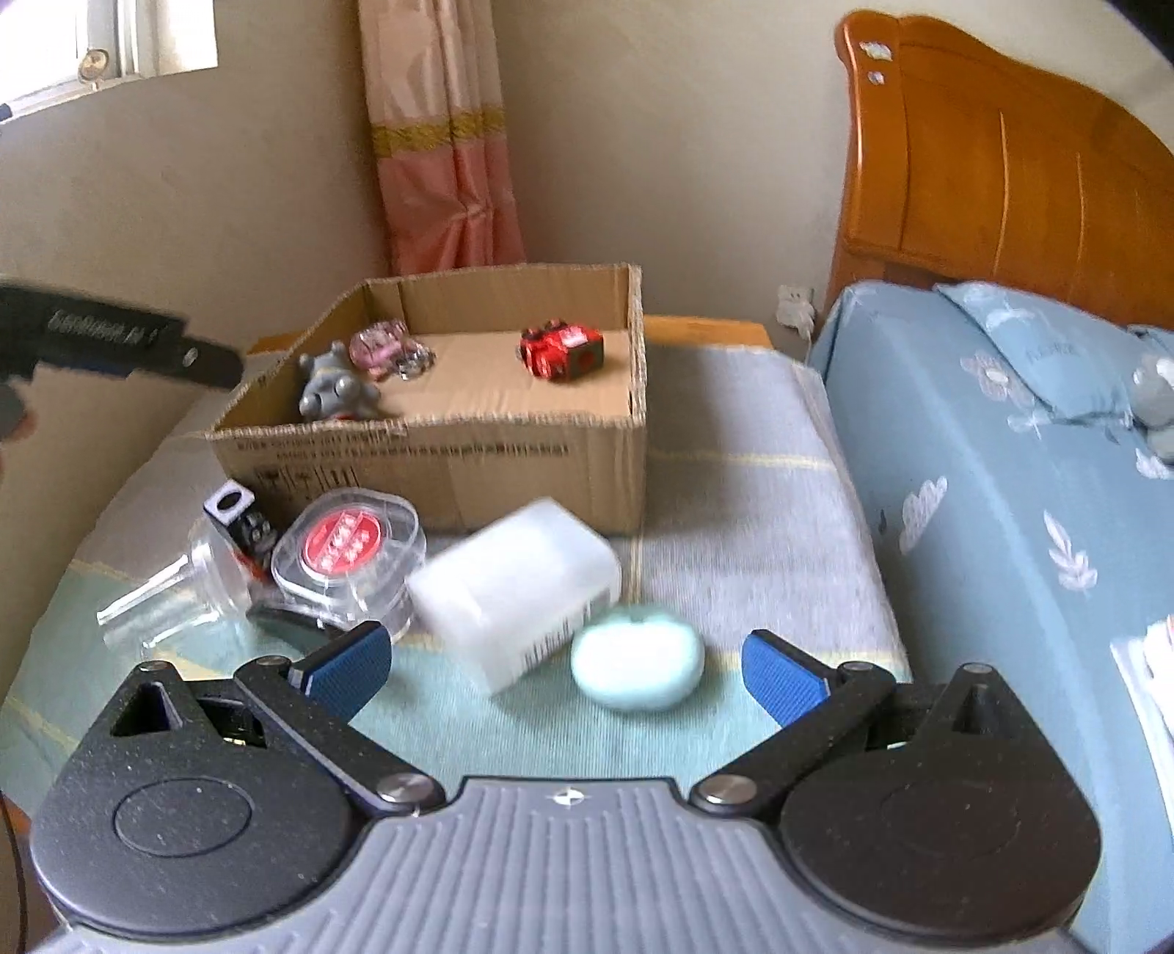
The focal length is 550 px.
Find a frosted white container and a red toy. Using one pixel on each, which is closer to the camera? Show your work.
Frosted white container: at (503, 597), depth ≈ 23.0 cm
Red toy: at (556, 352), depth ≈ 39.0 cm
Comparison: 23.0 < 39.0
Closer: frosted white container
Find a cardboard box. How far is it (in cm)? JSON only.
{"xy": [478, 439], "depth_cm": 26.3}
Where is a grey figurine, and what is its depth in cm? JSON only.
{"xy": [336, 392], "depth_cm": 33.9}
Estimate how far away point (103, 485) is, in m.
0.390
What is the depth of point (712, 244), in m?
1.124
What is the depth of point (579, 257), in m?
1.181
